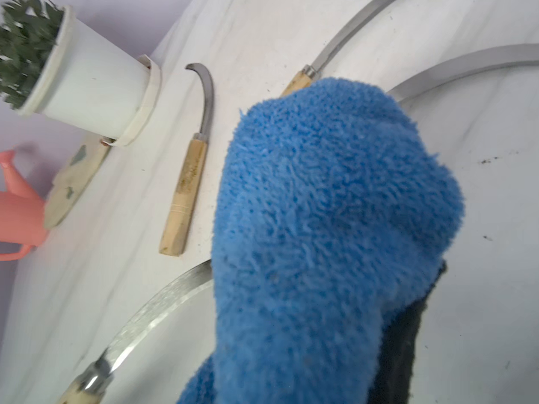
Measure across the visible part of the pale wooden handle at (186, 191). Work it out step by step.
Physical size ≈ 12.6 cm
Endpoints: (169, 255), (200, 140)
Apparent size = √((200 - 169)² + (255 - 140)²) = 119 px
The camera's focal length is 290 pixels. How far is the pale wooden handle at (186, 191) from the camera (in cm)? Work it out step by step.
Distance = focal length · physical size / apparent size = 290 · 12.6 / 119 = 30.7 cm
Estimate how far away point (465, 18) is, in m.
0.207
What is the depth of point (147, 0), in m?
0.518
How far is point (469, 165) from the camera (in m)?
0.179
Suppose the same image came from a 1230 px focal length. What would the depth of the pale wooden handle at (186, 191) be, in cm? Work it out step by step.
Distance = focal length · physical size / apparent size = 1230 · 12.6 / 119 = 130.2 cm
